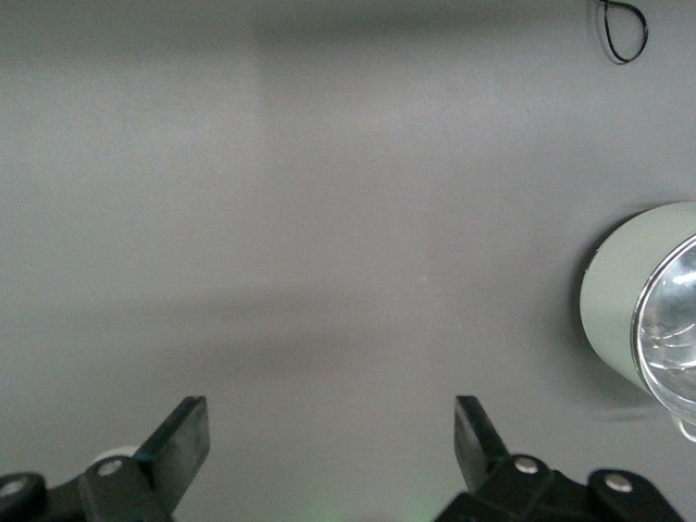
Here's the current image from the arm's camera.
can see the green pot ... Yes.
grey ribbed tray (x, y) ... Not visible.
